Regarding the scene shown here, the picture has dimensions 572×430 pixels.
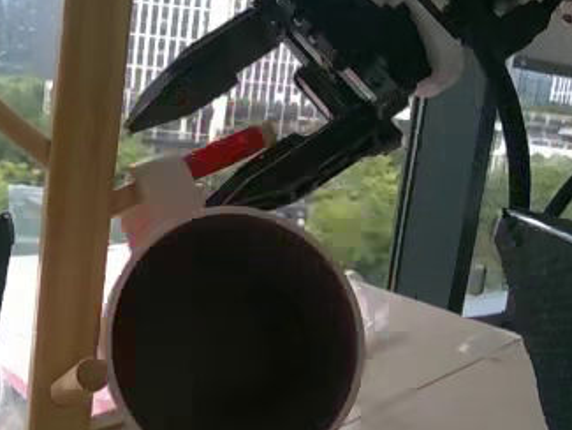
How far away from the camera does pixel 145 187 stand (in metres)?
0.220

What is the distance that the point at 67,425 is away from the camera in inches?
9.25

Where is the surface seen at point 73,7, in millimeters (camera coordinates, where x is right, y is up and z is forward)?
(-62, 60, 194)

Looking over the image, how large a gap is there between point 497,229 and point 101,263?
14.3cm

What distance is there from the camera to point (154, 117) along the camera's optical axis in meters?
0.264

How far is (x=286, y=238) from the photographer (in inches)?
8.42

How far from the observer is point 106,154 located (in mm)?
210

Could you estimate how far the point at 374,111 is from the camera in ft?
0.886

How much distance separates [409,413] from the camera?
54.3cm

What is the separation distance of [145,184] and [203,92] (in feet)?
0.240

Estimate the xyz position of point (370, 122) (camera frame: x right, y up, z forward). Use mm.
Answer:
(31, 35, 270)

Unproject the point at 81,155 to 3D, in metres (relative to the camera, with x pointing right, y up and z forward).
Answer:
(-0.063, 0.018, 0.208)

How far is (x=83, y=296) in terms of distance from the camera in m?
0.218

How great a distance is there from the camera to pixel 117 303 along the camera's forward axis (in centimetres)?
19.6
